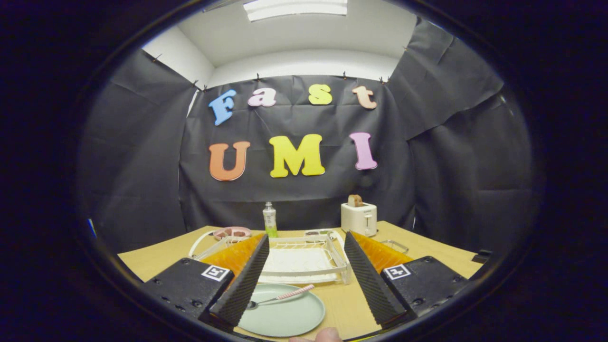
the spot at x=375, y=102 range from camera - 106.7 centimeters
spatial distance the spot at x=375, y=102 to the spot at x=275, y=133 - 87.9 centimeters
measured depth of the spot at x=401, y=208 - 94.9 centimeters
the spot at x=200, y=119 ↔ the spot at x=246, y=122 distance - 47.2 centimeters
